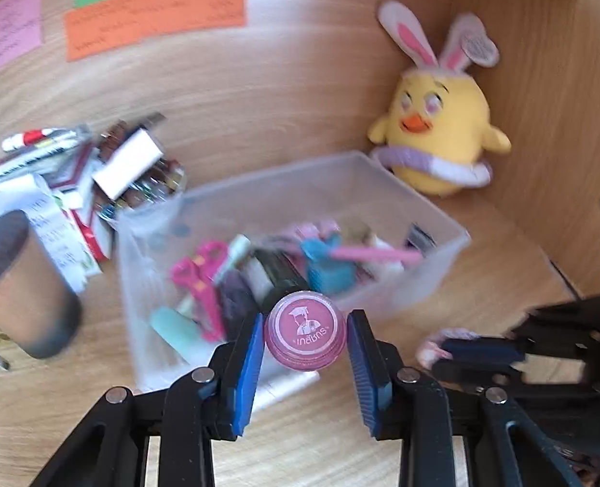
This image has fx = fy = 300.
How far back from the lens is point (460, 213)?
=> around 36.6 cm
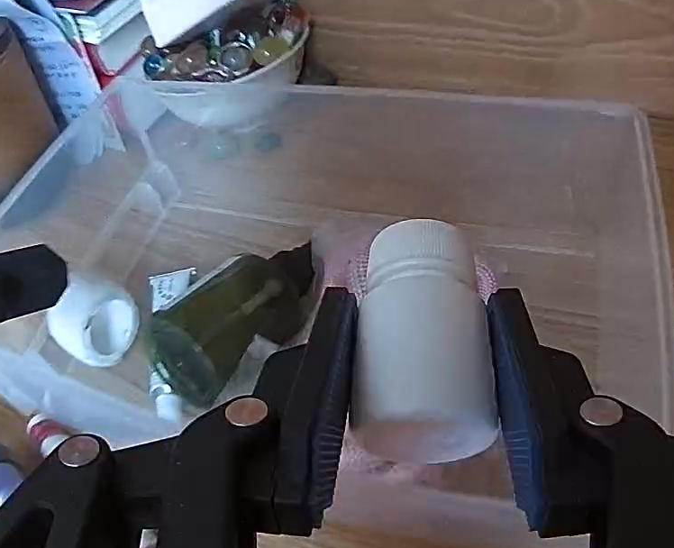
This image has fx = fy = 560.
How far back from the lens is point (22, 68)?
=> around 28.7 cm
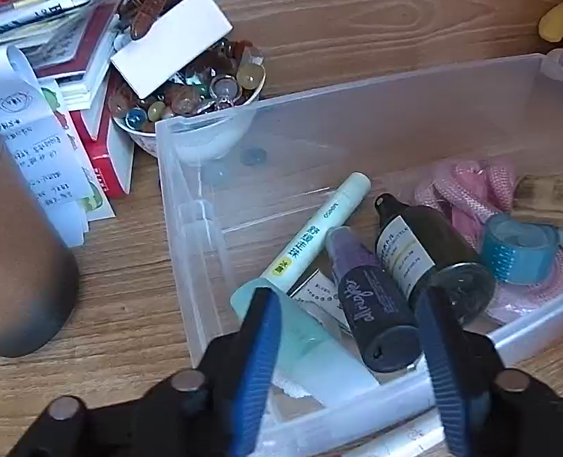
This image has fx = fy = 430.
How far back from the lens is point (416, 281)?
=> around 16.8 cm
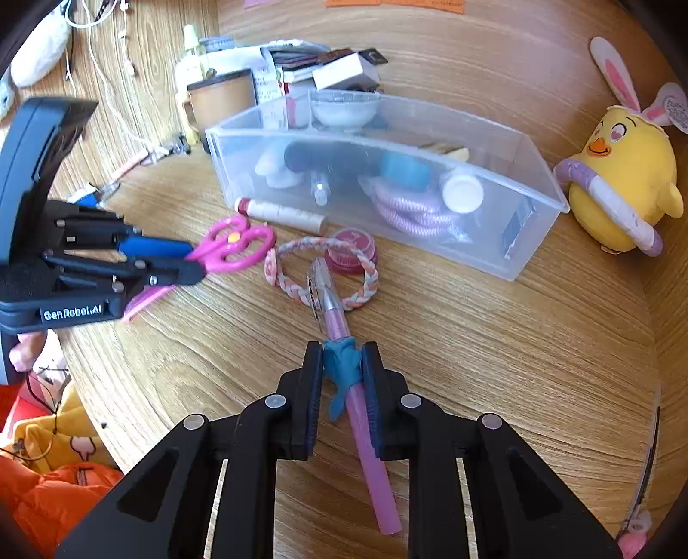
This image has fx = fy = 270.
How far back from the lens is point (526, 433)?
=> around 9.9 cm
